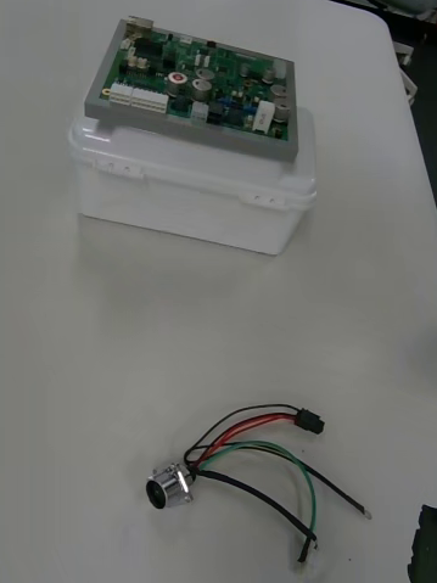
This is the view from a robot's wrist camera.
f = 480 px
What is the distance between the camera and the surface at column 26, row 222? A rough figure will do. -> The depth of the surface at column 26, row 222 is 51 cm.
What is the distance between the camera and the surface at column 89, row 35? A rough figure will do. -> The depth of the surface at column 89, row 35 is 76 cm.
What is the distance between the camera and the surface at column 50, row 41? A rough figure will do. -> The depth of the surface at column 50, row 41 is 73 cm.
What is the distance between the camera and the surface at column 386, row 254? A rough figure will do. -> The depth of the surface at column 386, row 254 is 60 cm.
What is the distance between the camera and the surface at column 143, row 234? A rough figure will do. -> The depth of the surface at column 143, row 234 is 53 cm.
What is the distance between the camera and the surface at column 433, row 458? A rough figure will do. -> The depth of the surface at column 433, row 458 is 45 cm.
